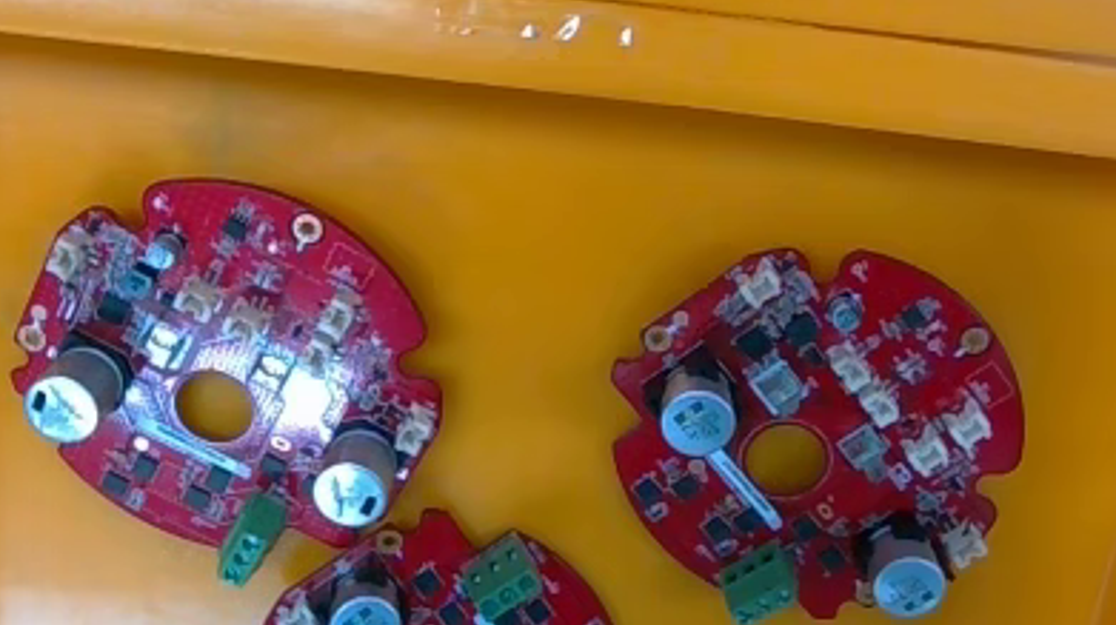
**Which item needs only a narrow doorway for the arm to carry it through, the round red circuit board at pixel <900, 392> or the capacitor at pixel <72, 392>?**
the capacitor

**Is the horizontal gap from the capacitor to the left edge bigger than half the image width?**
no

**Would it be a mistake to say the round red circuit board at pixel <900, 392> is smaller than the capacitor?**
yes

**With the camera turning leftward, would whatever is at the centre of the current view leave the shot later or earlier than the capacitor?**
earlier

